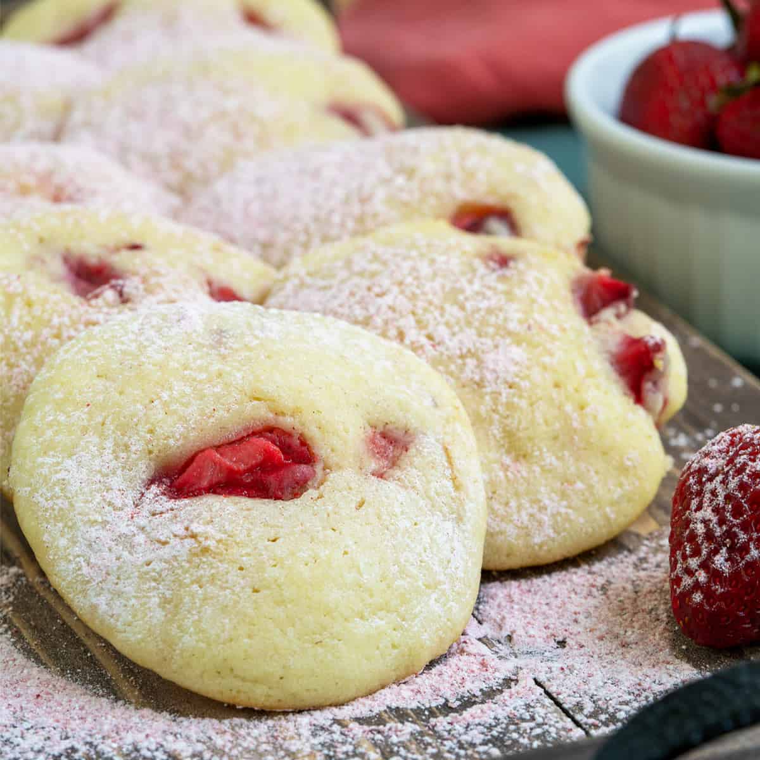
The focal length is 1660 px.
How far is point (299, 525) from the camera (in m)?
0.237
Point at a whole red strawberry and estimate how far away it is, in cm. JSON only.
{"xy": [677, 91], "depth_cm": 33.7}
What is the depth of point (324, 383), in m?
0.247
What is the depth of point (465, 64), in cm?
45.0
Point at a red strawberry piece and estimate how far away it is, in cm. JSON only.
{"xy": [247, 468], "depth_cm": 24.0}
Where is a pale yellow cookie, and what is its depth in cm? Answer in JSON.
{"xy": [269, 505], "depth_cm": 23.8}
